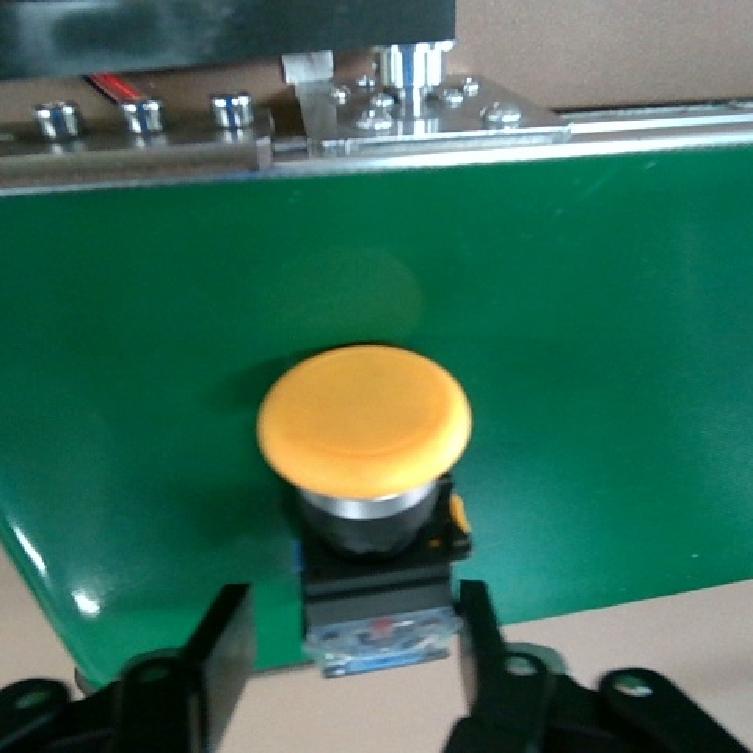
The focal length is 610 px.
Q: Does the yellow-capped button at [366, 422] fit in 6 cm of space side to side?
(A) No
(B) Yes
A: (B) Yes
